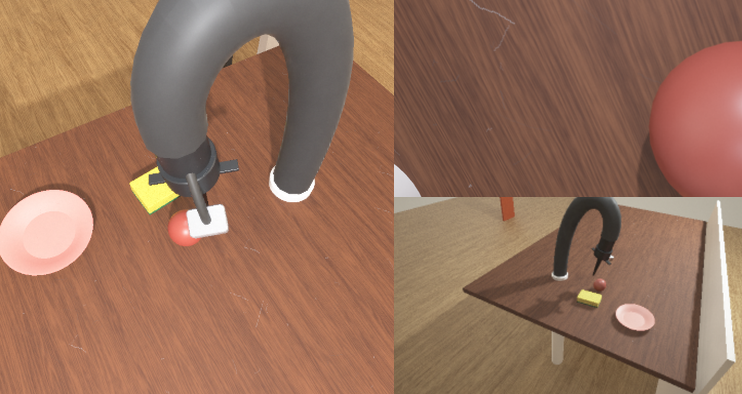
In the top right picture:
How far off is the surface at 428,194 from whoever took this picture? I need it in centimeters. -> 22.4
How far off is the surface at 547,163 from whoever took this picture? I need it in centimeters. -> 19.1
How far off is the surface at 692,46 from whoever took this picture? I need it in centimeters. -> 14.7
